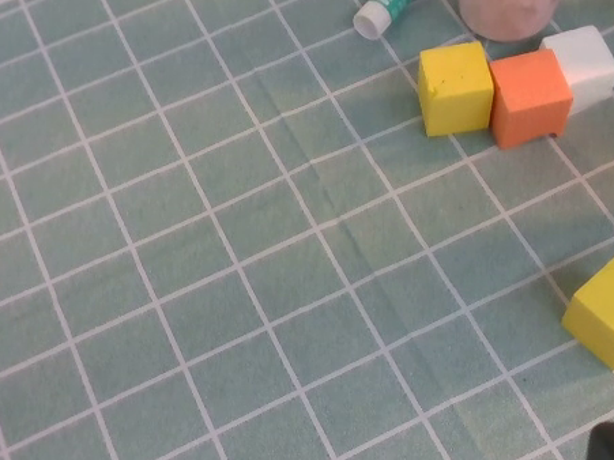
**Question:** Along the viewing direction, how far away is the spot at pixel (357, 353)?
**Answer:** Around 412 millimeters.

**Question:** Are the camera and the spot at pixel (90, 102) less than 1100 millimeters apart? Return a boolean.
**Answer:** True

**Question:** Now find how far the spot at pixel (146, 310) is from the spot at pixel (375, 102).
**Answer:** Around 178 millimeters.

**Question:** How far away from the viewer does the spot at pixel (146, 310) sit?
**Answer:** Around 435 millimeters.

